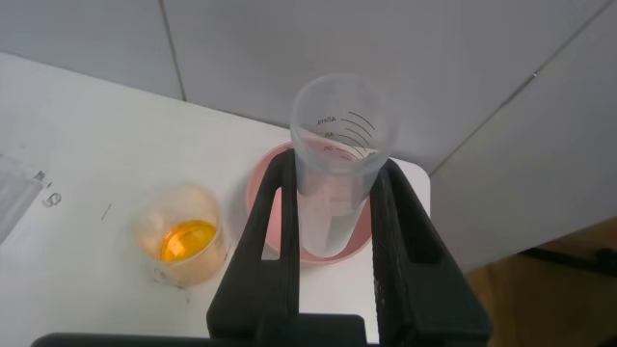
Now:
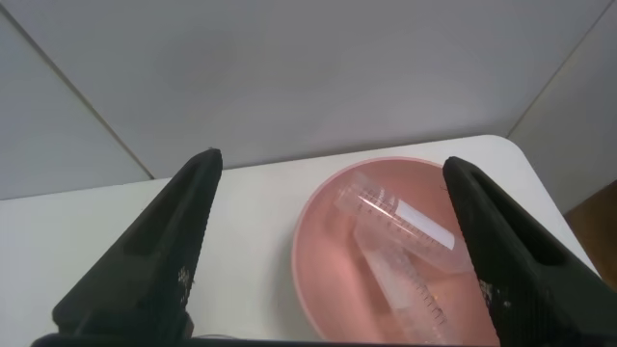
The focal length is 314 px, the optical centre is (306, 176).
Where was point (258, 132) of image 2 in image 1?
[265, 98]
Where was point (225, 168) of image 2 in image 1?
[235, 113]
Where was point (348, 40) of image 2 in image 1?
[336, 65]
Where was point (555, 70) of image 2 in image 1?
[466, 138]
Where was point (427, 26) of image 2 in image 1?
[385, 76]
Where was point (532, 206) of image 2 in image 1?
hidden
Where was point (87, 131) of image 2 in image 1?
[160, 52]
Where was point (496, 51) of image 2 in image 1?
[427, 109]
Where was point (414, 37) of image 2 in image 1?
[376, 79]
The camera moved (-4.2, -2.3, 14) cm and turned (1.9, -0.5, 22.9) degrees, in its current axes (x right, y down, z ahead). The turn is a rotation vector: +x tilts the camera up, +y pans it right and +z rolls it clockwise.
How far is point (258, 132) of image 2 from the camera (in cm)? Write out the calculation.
Same point in image 1: (265, 98)
Lens distortion: small
Corrected for the turn = (265, 98) rotated by (-1.9, 0.5, -22.9) degrees = (243, 130)
Shift in x = 243 − 258 = -15 px
Pixels from centre = 243 − 306 = -63 px
Depth = (focal length × move right − pixels from centre × move ahead) / shift = (314 × (-4.2) − (-63) × 14) / (-15) = (-1318.8 − (-882)) / (-15) = -436.8 / (-15) = 29.1 cm
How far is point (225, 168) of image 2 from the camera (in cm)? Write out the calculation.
Same point in image 1: (235, 113)
Lens distortion: small
Corrected for the turn = (235, 113) rotated by (-1.9, 0.5, -22.9) degrees = (221, 155)
Shift in y = 155 − 168 = -13 px
Pixels from centre = 155 − 176 = -21 px
Depth = (focal length × move down − pixels from centre × move ahead) / shift = (314 × (-2.3) − (-21) × 14) / (-13) = (-722.2 − (-294)) / (-13) = -428.2 / (-13) = 32.9 cm
